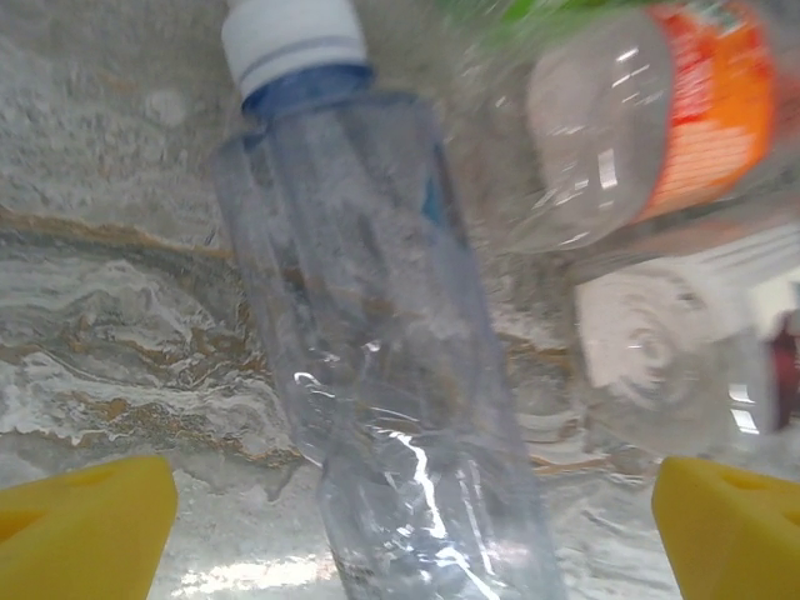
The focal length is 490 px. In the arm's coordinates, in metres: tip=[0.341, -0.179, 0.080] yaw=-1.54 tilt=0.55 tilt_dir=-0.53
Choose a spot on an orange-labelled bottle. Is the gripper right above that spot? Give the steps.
Orange-labelled bottle: at (663, 125)
Going straight down, the gripper lands at: (351, 416)
Error right in the image ≈ 0.065 m
Error up in the image ≈ 0.077 m
Image right, in the arm's axes = (cos(yaw), sin(yaw)) = (cos(-1.54), sin(-1.54)) = (0.031, -1.000)
Image up, in the arm's axes = (-sin(yaw), cos(yaw)) = (1.000, 0.031)
Move = error right · image right + error up · image up = 0.065 · (0.031, -1.000) + 0.077 · (1.000, 0.031) = (0.079, -0.063) m
Goal = tip + move = (0.341, -0.179) + (0.079, -0.063) = (0.420, -0.242) m
Length of the move = √(0.079² + (-0.063)²) = 0.101 m
Lined up (within 0.02 m)? 0.101 ≥ 0.02, so no
